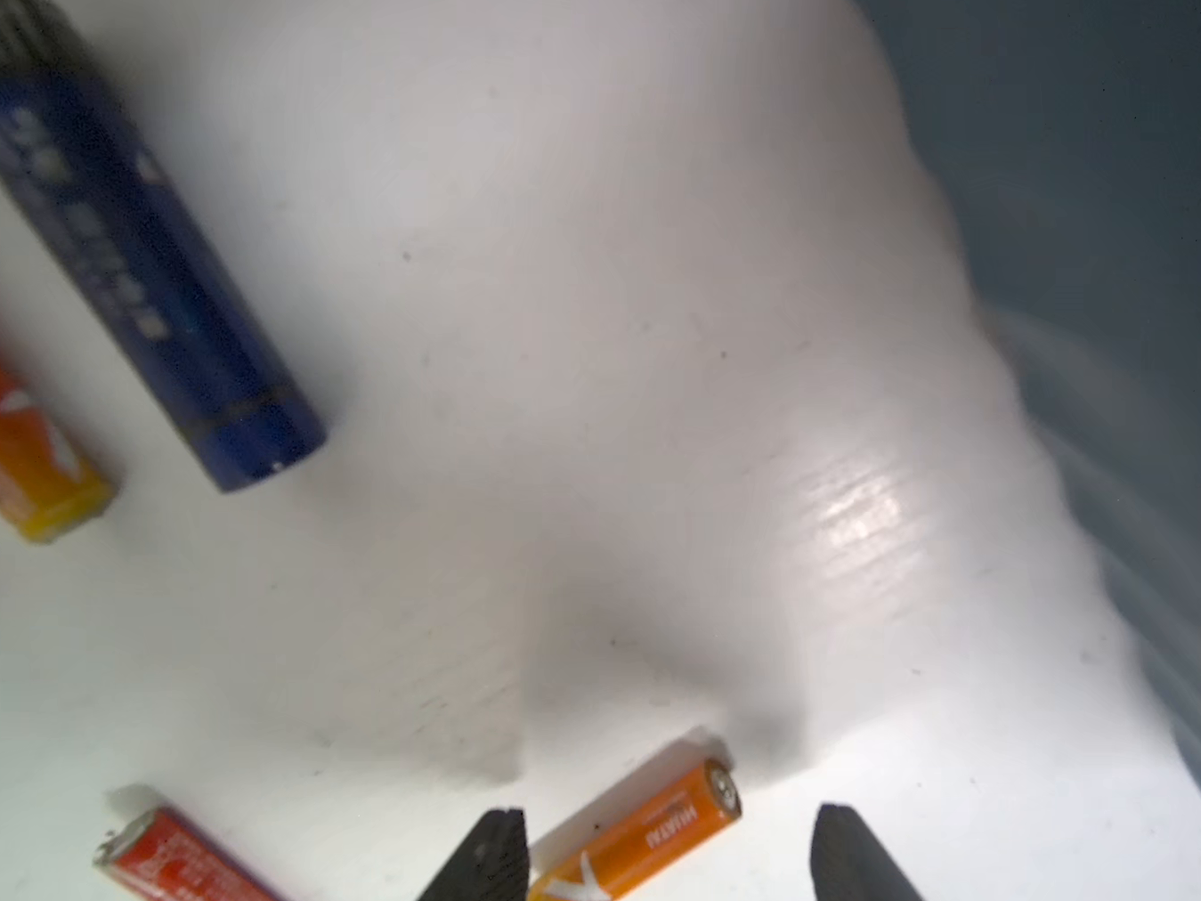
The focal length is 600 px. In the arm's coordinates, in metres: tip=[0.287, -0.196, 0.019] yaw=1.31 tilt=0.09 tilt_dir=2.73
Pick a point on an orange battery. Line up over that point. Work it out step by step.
Orange battery: pixel (634, 850)
Spot straight below the gripper: (677, 803)
Gap right in the image ≈ -0.008 m
Gap up in the image ≈ -0.009 m
Image right, in the arm's axes = (cos(yaw), sin(yaw)) = (cos(1.31), sin(1.31)) = (0.258, 0.966)
Image up, in the arm's axes = (-sin(yaw), cos(yaw)) = (-0.966, 0.258)
Move = gap right × image right + gap up × image up = -0.008 × (0.258, 0.966) + (-0.009) × (-0.966, 0.258) = (0.007, -0.010) m
New position = tip + move = (0.287, -0.196) + (0.007, -0.010) = (0.294, -0.206) m
Length of the move = √(0.007² + (-0.010)²) = 0.012 m
Lined up already (within 0.02 m)? 0.012 < 0.02, so yes
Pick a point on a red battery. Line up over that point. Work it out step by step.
Red battery: pixel (214, 899)
Spot straight below the gripper: (677, 803)
Gap right in the image ≈ -0.082 m
Gap up in the image ≈ -0.019 m
Image right, in the arm's axes = (cos(yaw), sin(yaw)) = (cos(1.31), sin(1.31)) = (0.258, 0.966)
Image up, in the arm's axes = (-sin(yaw), cos(yaw)) = (-0.966, 0.258)
Move = gap right × image right + gap up × image up = -0.082 × (0.258, 0.966) + (-0.019) × (-0.966, 0.258) = (-0.003, -0.084) m
New position = tip + move = (0.287, -0.196) + (-0.003, -0.084) = (0.284, -0.280) m
Length of the move = √((-0.003)² + (-0.084)²) = 0.084 m
Lined up already (within 0.02 m)? 0.084 ≥ 0.02, so no
